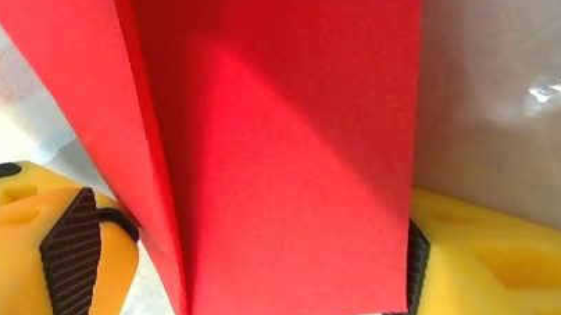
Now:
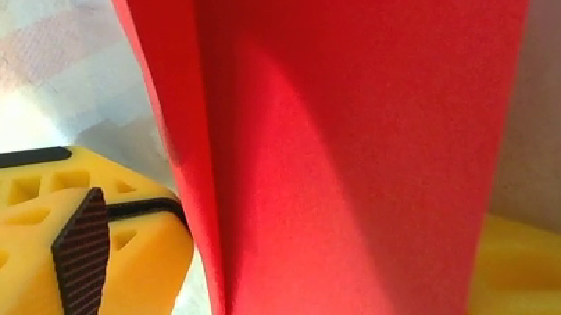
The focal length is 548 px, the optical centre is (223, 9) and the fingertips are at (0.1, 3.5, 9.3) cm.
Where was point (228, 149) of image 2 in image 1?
[178, 146]
